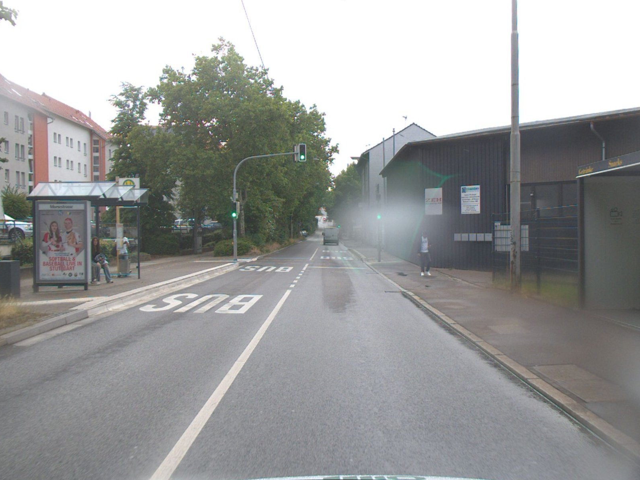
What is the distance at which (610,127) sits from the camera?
2455cm

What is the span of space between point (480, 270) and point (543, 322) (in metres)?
18.3

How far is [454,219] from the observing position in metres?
29.8

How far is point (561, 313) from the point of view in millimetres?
11880

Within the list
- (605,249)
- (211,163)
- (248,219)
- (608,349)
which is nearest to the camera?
(608,349)

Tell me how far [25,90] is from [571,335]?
259 feet

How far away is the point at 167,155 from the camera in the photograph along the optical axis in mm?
43415

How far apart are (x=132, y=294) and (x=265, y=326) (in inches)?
187

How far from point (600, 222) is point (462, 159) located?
59.3 feet

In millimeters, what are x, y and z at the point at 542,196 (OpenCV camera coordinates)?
(9383, -1764, 26931)

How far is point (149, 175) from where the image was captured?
4911 centimetres

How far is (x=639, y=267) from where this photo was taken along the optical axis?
460 inches

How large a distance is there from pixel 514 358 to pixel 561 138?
66.5 feet

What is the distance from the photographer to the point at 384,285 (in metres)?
20.5

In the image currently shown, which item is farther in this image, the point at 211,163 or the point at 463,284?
the point at 211,163

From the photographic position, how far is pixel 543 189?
26796 mm

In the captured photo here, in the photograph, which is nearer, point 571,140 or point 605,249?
point 605,249

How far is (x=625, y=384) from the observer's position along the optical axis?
20.8 feet

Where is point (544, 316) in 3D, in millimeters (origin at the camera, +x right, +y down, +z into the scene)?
(4005, 1296, 11432)

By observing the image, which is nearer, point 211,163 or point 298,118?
point 211,163

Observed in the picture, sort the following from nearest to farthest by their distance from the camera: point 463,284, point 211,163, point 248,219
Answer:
point 463,284 → point 211,163 → point 248,219

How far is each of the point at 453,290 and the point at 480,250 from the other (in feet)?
38.6

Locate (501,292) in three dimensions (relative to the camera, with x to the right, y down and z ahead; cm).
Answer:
(445, 123, 1567)
